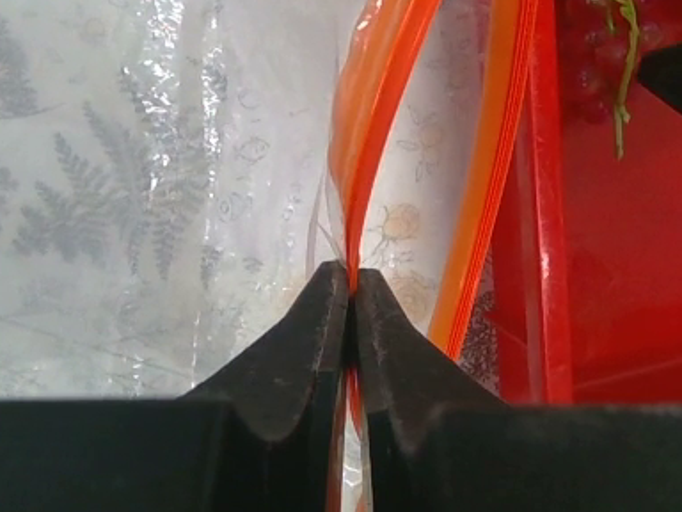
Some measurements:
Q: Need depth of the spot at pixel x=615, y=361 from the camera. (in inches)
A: 15.1 inches
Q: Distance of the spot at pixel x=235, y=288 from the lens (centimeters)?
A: 32.0 centimeters
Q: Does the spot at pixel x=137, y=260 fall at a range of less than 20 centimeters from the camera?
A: No
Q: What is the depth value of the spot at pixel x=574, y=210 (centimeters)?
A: 35.3 centimeters
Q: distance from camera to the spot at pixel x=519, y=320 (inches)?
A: 12.0 inches
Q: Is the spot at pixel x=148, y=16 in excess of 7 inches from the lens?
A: Yes
